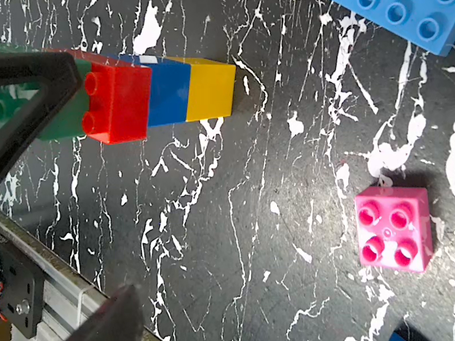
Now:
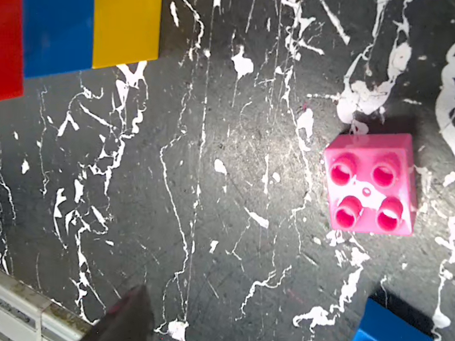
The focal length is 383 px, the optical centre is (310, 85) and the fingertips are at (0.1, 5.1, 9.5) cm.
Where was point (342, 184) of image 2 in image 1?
[367, 225]
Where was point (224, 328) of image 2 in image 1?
out of view
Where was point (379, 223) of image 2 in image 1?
[395, 260]
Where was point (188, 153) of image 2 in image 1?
[250, 195]
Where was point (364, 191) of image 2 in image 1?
[385, 232]
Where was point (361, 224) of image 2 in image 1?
[381, 260]
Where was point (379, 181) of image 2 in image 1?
[396, 224]
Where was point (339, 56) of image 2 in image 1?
[370, 122]
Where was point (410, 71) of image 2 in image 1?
[425, 137]
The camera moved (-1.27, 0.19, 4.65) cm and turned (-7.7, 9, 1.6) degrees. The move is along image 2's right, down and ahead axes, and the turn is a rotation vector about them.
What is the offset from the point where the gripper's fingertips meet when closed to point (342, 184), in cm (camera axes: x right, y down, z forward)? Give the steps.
Same point in image 1: (367, 225)
Lens distortion: small
Without the rotation = (367, 225) rotated by (7.7, -9, -1.6) degrees = (308, 167)
Parallax in x = 308 − 342 = -34 px
Pixels from centre = 308 − 310 = -2 px
Depth = (focal length × move right − pixels from centre × move ahead) ÷ parallax = (383 × (-1.27) − (-2) × 4.65) ÷ (-34) = (-486.41 − (-9.3)) ÷ (-34) = -477.11 ÷ (-34) = 14.0 cm
Right of the camera ≈ 1.2 cm
Down from the camera ≈ 3.4 cm
From the fingertips = (right, down, depth) − fingertips = (1.2, 3.4, 14.0) − (0.1, 5.1, 9.5) = (1.1, -1.7, 4.5) cm
Is that point where the fingertips would close? no
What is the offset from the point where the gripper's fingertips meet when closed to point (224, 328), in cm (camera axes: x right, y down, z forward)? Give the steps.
Same point in image 1: out of view, so can't triangulate
Estimated depth ≈ 20.7 cm
Right of the camera ≈ -4.6 cm
Down from the camera ≈ 12.2 cm
From the fingertips = (right, down, depth) − fingertips = (-4.6, 12.2, 20.7) − (0.1, 5.1, 9.5) = (-4.7, 7.1, 11.2) cm
Is that point where the fingertips would close? no
